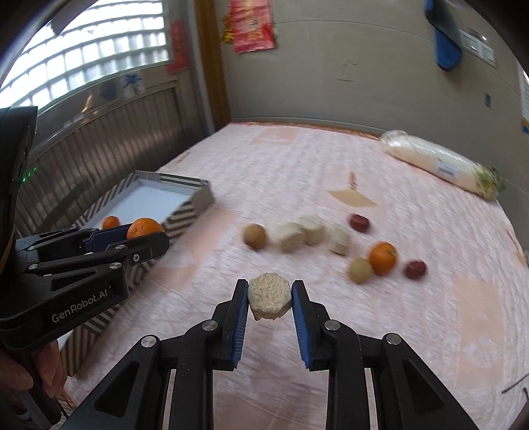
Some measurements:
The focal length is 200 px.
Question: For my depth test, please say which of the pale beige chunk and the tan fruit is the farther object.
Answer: The farther one is the tan fruit.

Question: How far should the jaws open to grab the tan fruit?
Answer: Maybe 0.030 metres.

